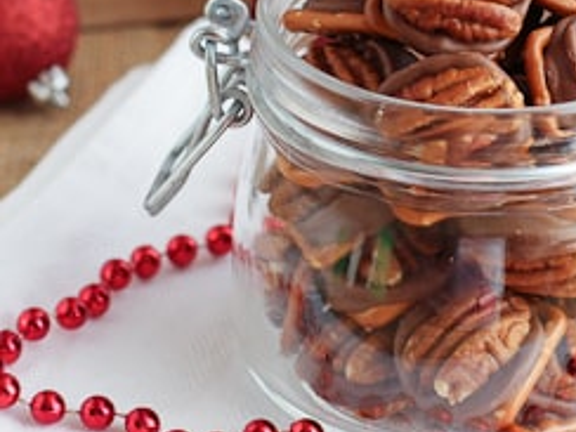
Operator: wondering how long the metal clasp on jar near (220, 95) is
Robot: 1.9 inches.
